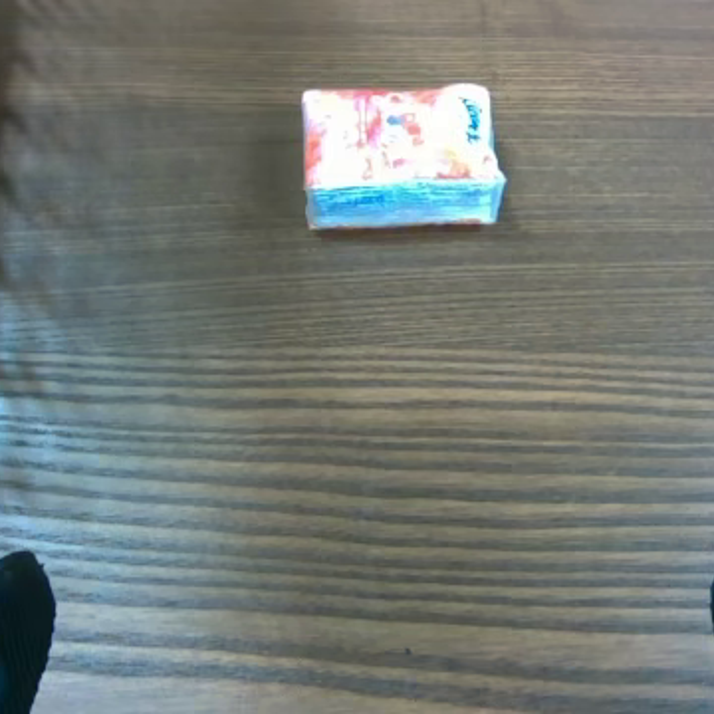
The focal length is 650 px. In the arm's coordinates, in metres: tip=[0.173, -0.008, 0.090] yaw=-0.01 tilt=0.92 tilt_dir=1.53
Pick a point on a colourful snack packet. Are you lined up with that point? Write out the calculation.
Colourful snack packet: pixel (399, 145)
Going straight down, the gripper lands at: (368, 632)
Offset right in the picture ~ 0.007 m
Offset up in the picture ~ 0.164 m
Picture right, in the arm's axes = (cos(yaw), sin(yaw)) = (cos(-0.01), sin(-0.01)) = (1.000, -0.010)
Picture up, in the arm's axes = (-sin(yaw), cos(yaw)) = (0.010, 1.000)
Move = offset right * picture right + offset up * picture up = 0.007 * (1.000, -0.010) + 0.164 * (0.010, 1.000) = (0.009, 0.164) m
Target = tip + move = (0.173, -0.008) + (0.009, 0.164) = (0.182, 0.156) m
Distance to move = sqrt(0.009**2 + 0.164**2) = 0.164 m
Lined up (within 0.02 m)? 0.164 >= 0.02, so no
